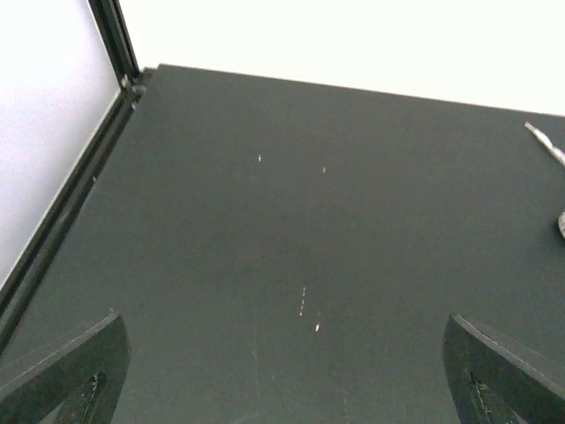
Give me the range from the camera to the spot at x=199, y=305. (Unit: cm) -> approximately 34.2 cm
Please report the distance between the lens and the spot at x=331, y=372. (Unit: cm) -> approximately 31.6 cm
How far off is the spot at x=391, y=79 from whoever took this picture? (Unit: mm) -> approximately 546 mm
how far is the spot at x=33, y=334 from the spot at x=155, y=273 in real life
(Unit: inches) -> approximately 4.7 in
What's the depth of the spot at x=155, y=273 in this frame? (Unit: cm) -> approximately 35.9 cm
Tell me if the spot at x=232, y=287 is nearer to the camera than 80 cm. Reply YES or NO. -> YES
